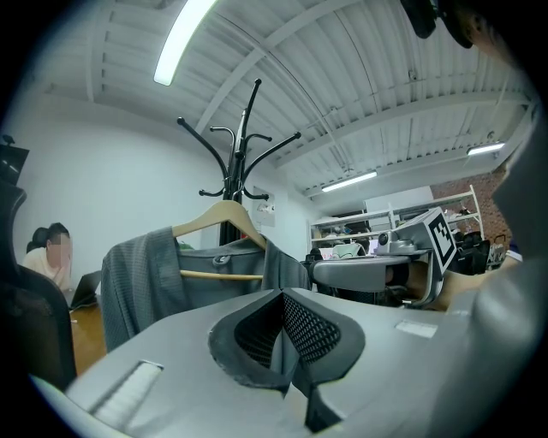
The surface at [341, 132] lies at roughly 146 cm from the camera.
The distance from the camera to the surface at [275, 156] is 215 cm.
In the real scene, the surface at [354, 155] and the surface at [275, 156] are separated by 147 cm, point to point.
The surface at [209, 134] has a depth from the camera of 155 cm.
The surface at [293, 177] is at a depth of 278 cm.
From the viewpoint of this photo, the surface at [291, 178] is 282 cm away.
Of the surface at [394, 233] and the surface at [354, 155], the one sitting further away is the surface at [354, 155].
Taking depth into account, the surface at [209, 134] and the surface at [341, 132] are 189 cm apart.
